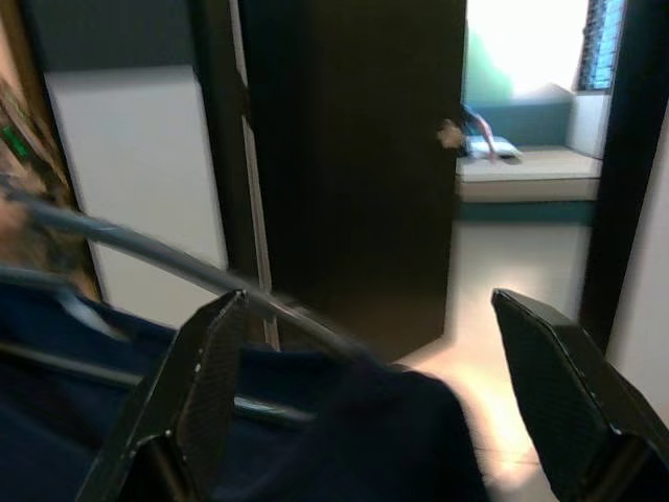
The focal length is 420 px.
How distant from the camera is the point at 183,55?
2.691 ft

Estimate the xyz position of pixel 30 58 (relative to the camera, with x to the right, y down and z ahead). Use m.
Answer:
(-0.567, -0.348, 0.795)

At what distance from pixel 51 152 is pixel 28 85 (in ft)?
0.410

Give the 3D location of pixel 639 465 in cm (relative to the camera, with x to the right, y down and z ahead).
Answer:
(4.9, 3.5, 6.7)

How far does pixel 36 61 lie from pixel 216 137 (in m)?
0.353

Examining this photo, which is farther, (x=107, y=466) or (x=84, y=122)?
(x=84, y=122)

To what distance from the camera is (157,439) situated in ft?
0.217

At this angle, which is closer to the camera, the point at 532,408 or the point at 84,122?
the point at 532,408

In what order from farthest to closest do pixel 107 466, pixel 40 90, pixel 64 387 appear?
1. pixel 40 90
2. pixel 64 387
3. pixel 107 466

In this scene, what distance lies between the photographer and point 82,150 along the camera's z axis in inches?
34.28

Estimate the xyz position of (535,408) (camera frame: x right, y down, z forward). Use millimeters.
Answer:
(42, 34, 87)

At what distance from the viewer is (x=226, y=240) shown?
91.4cm

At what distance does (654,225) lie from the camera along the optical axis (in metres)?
0.740

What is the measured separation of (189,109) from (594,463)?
0.899 metres

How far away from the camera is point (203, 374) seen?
0.079 m

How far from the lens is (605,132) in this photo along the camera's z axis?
0.814m

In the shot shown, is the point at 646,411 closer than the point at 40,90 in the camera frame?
Yes

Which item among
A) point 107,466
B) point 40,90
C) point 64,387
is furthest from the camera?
point 40,90

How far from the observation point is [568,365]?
0.079m

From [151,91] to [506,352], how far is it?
895 millimetres

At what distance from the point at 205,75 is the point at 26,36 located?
322 mm

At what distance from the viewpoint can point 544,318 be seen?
0.090m

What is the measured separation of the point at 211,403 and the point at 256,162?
0.944 m
